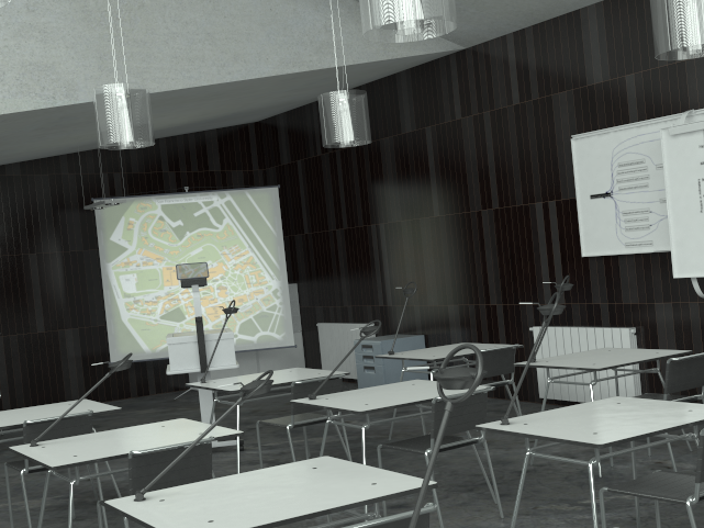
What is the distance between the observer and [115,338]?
10.4 meters

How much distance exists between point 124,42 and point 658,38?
4.07 metres

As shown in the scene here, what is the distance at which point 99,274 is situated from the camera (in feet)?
36.4

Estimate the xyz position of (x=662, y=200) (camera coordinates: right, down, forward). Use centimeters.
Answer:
(230, -47, 732)

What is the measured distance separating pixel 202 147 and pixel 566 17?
531cm

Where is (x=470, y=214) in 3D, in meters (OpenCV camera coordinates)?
(1.11, -0.46, 9.16)

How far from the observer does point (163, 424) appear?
4869mm

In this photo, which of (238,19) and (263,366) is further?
(263,366)

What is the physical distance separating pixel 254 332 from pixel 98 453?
6.49m

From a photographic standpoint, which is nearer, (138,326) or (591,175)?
(591,175)

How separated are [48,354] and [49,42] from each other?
15.7 ft

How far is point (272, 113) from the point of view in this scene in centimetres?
1166

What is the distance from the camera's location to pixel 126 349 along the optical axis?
10.4m

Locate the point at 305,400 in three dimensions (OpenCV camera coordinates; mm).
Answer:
(-255, 750, 5340)

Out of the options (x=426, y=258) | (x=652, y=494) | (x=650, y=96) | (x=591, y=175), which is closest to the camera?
(x=652, y=494)

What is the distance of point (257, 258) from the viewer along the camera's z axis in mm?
10707

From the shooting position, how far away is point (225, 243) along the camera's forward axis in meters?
10.6

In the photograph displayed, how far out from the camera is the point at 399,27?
12.1 feet

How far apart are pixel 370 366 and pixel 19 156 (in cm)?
423

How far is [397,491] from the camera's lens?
3112mm

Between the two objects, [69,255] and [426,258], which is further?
[69,255]

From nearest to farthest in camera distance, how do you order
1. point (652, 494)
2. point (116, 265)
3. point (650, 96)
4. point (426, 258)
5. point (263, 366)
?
1. point (652, 494)
2. point (650, 96)
3. point (426, 258)
4. point (116, 265)
5. point (263, 366)

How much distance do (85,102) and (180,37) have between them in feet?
3.14
